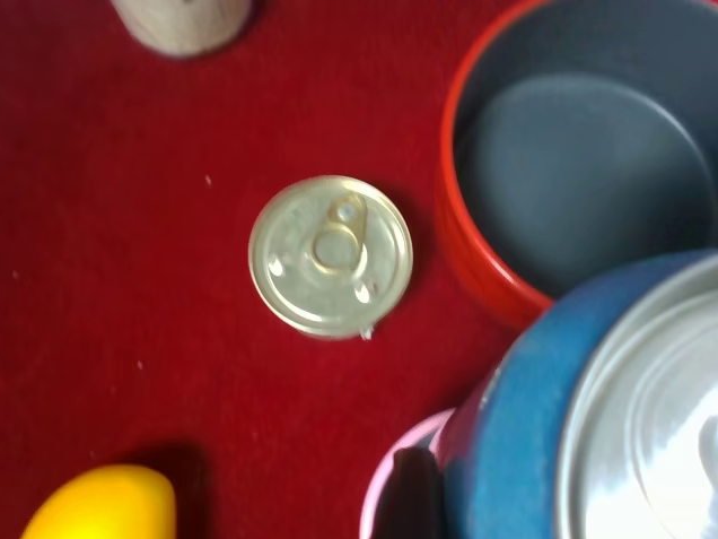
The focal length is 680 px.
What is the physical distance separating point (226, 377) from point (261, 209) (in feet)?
0.260

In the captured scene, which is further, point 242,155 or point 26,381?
point 242,155

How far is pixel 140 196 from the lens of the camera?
32.1cm

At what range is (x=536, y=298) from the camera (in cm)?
24.0

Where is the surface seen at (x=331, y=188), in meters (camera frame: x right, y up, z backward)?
(-0.012, 0.034, -0.289)

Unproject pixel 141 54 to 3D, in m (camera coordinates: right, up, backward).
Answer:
(-0.107, 0.106, -0.342)

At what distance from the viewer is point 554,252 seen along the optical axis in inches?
12.17

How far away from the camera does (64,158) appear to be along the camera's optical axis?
0.326m

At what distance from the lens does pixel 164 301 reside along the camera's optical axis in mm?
308

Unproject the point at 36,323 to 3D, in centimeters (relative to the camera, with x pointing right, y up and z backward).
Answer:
(-14.2, -2.4, -30.5)

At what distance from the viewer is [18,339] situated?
0.303 metres

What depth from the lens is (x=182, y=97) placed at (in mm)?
336

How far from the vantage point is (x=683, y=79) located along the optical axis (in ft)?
1.002

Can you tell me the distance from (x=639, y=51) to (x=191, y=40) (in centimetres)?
20.5

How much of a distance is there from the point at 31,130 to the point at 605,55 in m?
0.270

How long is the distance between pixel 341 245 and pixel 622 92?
0.517ft

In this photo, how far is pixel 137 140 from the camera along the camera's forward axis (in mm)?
329

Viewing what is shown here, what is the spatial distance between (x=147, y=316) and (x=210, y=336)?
30mm

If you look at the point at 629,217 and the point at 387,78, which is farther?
the point at 387,78

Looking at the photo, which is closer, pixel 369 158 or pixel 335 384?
pixel 335 384

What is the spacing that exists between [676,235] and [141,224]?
243mm
